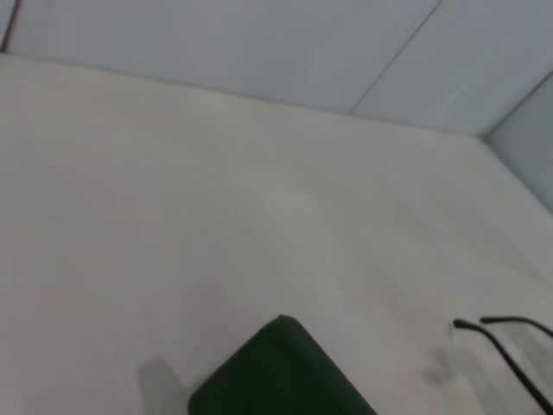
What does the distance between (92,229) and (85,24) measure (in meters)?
0.163

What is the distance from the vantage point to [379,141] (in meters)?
0.640

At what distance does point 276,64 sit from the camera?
1.660ft

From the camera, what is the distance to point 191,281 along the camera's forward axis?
1.039ft

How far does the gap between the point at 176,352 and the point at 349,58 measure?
0.381m

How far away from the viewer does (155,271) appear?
0.307m

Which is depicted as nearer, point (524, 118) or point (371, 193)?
point (371, 193)

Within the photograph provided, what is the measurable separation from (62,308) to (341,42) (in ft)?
1.248

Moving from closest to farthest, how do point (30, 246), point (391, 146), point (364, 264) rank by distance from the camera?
point (30, 246)
point (364, 264)
point (391, 146)

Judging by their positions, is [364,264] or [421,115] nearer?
[364,264]

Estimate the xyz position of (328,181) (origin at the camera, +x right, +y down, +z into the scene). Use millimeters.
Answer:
(55, -27, 499)

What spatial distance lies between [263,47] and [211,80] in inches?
2.23

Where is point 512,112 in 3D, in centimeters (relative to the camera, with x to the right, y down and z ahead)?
(38.4, -15.4, 84.3)

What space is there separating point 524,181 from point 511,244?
241mm

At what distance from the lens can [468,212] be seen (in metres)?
0.641

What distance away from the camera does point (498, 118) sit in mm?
840

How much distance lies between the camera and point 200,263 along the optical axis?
13.06 inches

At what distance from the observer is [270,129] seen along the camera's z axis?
0.507 metres

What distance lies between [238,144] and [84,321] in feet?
0.759

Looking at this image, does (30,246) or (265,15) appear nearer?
(30,246)

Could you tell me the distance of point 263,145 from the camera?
477mm

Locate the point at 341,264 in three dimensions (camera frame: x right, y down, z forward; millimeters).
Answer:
(56, 43, 418)

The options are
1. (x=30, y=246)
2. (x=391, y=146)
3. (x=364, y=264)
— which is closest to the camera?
(x=30, y=246)
